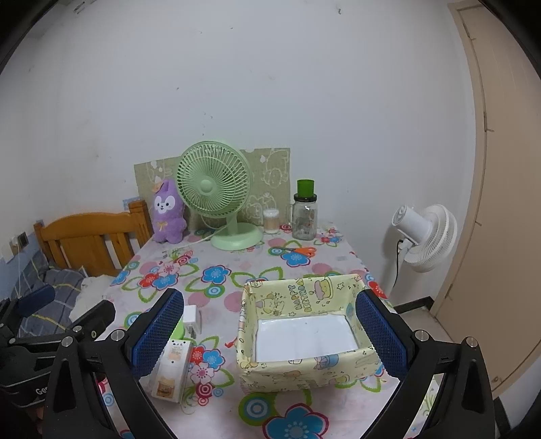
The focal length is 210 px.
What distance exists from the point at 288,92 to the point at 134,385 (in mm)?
767

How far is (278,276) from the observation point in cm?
50.0

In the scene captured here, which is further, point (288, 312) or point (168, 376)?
point (288, 312)

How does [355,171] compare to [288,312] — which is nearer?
[288,312]

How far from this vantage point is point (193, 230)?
0.767 m

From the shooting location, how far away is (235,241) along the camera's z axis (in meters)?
0.634

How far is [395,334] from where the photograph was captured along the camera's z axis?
0.066 m

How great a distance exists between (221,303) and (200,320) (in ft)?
0.209

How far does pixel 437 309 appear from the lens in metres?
1.010

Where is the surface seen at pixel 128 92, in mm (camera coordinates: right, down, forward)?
(-534, -530, 523)

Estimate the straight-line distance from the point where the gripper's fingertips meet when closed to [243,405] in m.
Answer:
0.230

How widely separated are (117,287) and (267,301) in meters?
0.430

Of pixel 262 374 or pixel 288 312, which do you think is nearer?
pixel 262 374

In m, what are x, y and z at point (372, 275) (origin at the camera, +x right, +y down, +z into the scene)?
(0.519, 0.218, 0.935)

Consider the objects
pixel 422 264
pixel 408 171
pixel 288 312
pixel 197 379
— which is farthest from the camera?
pixel 408 171

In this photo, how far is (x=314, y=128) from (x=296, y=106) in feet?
0.328

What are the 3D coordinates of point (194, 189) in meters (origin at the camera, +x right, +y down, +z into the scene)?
(-0.193, -0.108, 0.510)

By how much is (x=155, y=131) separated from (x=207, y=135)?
0.674 feet

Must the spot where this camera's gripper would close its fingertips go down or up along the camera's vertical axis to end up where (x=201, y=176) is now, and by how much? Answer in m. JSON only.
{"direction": "up", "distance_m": 0.175}

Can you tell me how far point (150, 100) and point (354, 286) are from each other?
2.770 ft

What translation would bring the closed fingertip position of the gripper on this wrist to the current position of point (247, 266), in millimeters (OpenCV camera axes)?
(-57, 56, 412)

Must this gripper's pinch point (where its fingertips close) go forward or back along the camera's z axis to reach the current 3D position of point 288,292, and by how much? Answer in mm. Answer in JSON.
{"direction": "forward", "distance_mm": 212}

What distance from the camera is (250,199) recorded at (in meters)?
0.750

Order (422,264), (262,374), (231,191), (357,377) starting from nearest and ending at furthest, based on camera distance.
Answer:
(262,374)
(357,377)
(231,191)
(422,264)

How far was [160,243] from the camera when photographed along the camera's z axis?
0.673 m

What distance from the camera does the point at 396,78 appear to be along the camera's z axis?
1.812 feet

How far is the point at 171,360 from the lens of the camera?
0.263 meters
